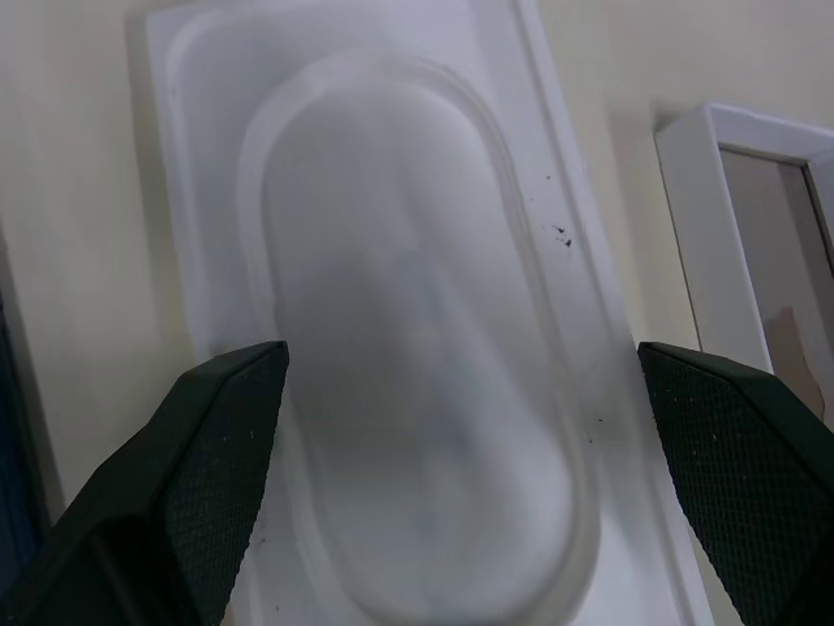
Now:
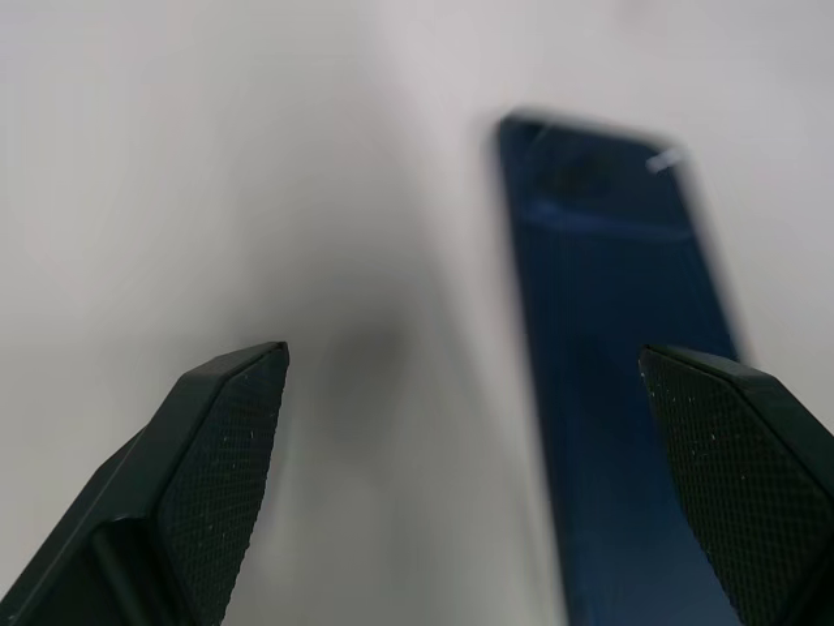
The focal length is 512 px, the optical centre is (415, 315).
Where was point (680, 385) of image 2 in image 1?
on the gripper
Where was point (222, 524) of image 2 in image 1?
on the gripper
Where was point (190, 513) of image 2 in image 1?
on the gripper
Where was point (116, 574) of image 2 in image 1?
on the gripper
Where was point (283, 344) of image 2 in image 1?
on the gripper
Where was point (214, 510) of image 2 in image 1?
on the gripper
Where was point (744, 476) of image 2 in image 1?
on the gripper
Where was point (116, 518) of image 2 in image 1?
on the gripper
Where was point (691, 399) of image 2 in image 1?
on the gripper
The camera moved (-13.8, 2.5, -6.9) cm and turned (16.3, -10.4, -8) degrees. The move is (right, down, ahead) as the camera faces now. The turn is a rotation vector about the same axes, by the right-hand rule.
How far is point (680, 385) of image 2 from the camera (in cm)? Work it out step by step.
In image 1: it moves with the camera, so can't triangulate
Depth by eye ≈ 8.6 cm
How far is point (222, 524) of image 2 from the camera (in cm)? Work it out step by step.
In image 1: it moves with the camera, so can't triangulate
Depth by eye ≈ 6.9 cm
